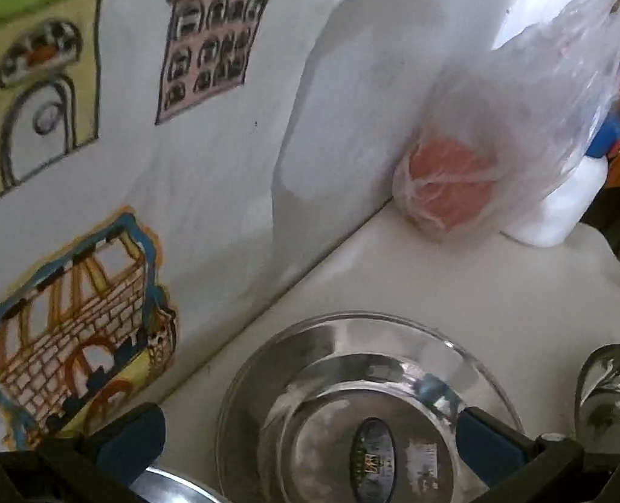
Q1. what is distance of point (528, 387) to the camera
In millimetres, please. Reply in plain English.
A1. From where the picture was taken, point (528, 387) is about 261 mm away.

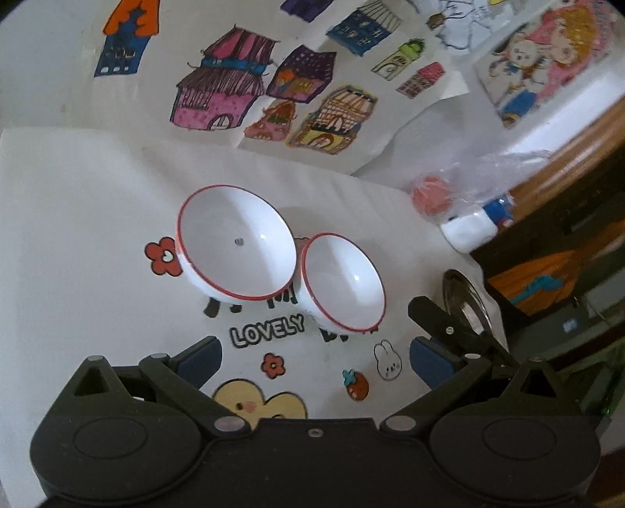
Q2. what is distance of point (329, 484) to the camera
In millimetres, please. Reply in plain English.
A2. From where the picture was taken, point (329, 484) is about 43 mm away.

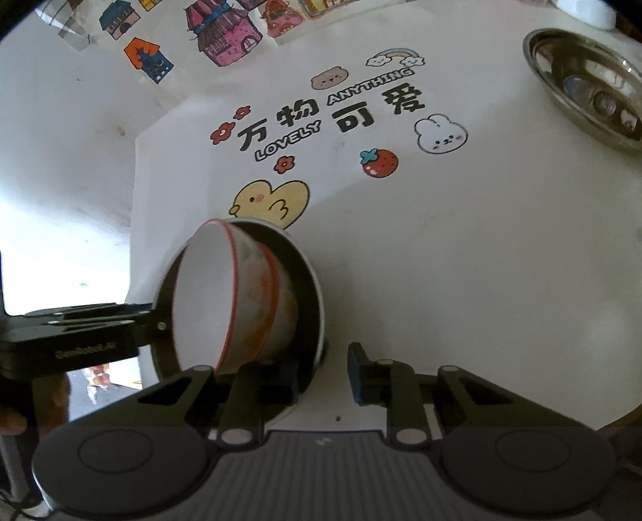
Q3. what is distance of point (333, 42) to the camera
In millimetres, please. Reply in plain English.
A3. From where the picture was taken, point (333, 42) is about 269 mm away.

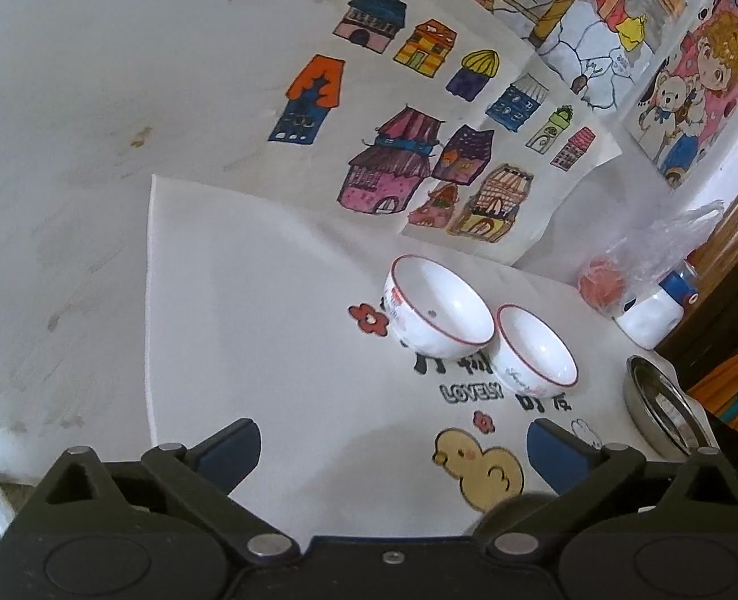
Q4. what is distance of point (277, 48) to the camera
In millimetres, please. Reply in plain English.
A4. From where the picture was taken, point (277, 48) is about 264 mm away.

